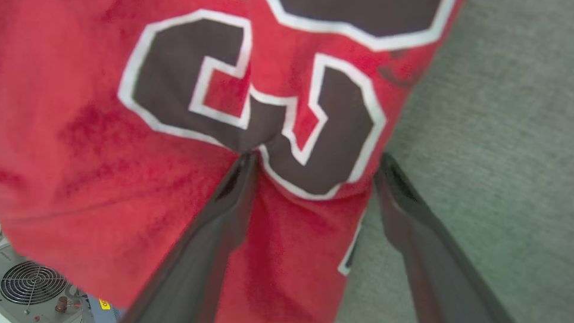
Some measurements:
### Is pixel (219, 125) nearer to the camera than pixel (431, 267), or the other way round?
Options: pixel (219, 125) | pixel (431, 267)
pixel (431, 267)

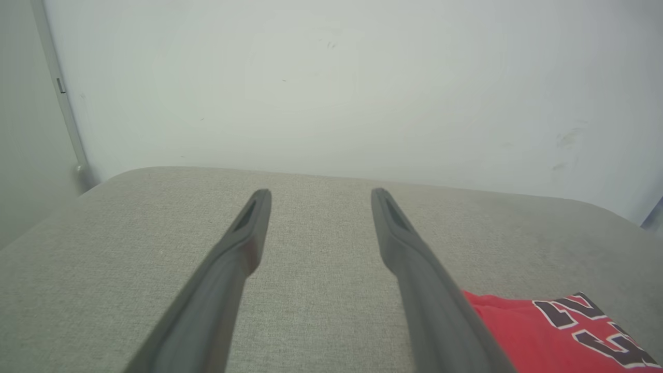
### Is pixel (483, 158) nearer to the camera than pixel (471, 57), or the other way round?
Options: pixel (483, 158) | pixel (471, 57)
pixel (471, 57)

